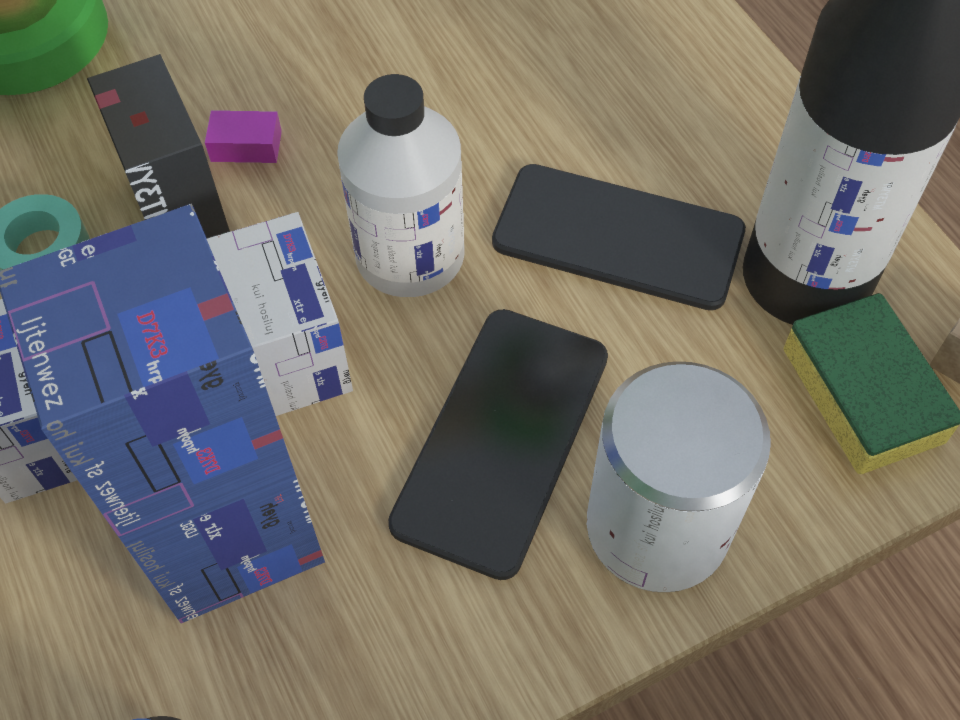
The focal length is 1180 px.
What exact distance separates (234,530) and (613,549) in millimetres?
180

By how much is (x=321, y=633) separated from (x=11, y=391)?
192 mm

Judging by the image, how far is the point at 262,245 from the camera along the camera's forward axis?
0.615 m

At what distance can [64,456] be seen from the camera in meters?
0.425

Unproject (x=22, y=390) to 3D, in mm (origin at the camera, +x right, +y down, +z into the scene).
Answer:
(-222, 15, 572)

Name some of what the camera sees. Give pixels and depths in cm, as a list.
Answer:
- bottle [403,190]: 60.6 cm
- sponge [871,383]: 62.0 cm

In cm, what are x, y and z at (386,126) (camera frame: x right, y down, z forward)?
(-4.7, -11.6, 58.7)

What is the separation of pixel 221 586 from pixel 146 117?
25.9 centimetres

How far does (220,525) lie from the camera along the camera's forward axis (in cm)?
52.0

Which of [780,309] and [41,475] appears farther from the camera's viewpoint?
[780,309]

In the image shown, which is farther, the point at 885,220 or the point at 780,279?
the point at 780,279

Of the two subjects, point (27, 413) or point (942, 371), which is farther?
point (942, 371)

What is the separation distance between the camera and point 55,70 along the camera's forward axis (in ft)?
2.497

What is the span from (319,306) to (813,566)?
284 millimetres

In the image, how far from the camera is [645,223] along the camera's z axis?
70.1cm

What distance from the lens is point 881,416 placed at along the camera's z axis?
61.0 cm

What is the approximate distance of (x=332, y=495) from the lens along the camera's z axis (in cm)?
62.2

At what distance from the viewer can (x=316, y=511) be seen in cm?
61.7
